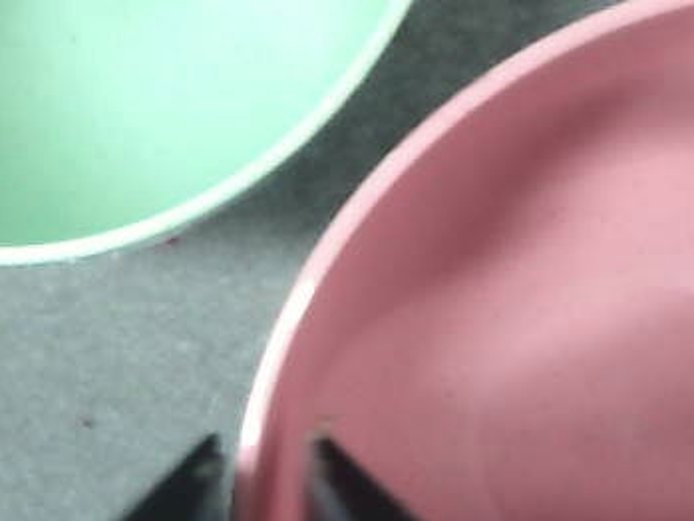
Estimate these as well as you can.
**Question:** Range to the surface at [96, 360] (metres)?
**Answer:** 0.209

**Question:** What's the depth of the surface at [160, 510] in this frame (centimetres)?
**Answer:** 10.1

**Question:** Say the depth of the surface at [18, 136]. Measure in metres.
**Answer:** 0.186

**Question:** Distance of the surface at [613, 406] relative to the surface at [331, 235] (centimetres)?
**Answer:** 9.7

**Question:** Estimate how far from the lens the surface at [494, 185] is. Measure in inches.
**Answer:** 5.7

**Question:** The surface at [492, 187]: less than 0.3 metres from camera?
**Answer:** yes

